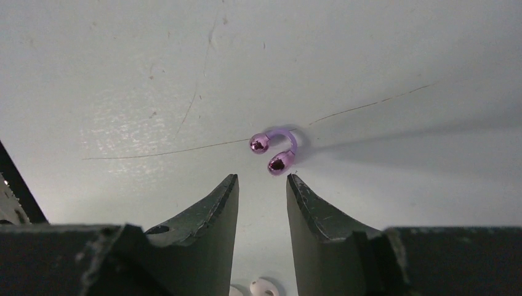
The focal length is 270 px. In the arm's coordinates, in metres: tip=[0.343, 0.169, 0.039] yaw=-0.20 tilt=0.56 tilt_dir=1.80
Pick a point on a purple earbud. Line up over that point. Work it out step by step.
Purple earbud: pixel (279, 163)
Spot straight below the gripper: (270, 165)
Error right in the image ≈ 0.006 m
Error up in the image ≈ 0.001 m
Image right, in the arm's axes = (cos(yaw), sin(yaw)) = (cos(-0.20), sin(-0.20)) = (0.980, -0.199)
Image up, in the arm's axes = (-sin(yaw), cos(yaw)) = (0.199, 0.980)
Move = error right × image right + error up × image up = 0.006 × (0.980, -0.199) + 0.001 × (0.199, 0.980) = (0.006, 0.000) m
New position = tip + move = (0.343, 0.169) + (0.006, 0.000) = (0.349, 0.169) m
Length of the move = √(0.006² + 0.000²) = 0.006 m
Lined up to begin with (within 0.02 m)? 0.006 < 0.02, so yes
